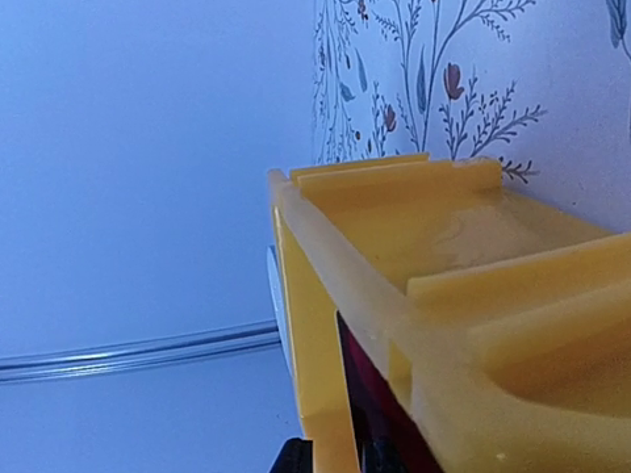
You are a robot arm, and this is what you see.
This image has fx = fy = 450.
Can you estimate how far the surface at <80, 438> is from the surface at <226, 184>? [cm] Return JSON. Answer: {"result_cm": 41.8}
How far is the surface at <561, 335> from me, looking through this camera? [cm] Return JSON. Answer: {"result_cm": 4.6}
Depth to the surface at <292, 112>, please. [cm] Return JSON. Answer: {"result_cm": 42.0}
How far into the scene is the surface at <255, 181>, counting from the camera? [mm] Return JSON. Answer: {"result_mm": 469}
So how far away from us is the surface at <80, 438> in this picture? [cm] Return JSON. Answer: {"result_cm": 52.8}
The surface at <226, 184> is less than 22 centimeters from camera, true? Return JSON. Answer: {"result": false}
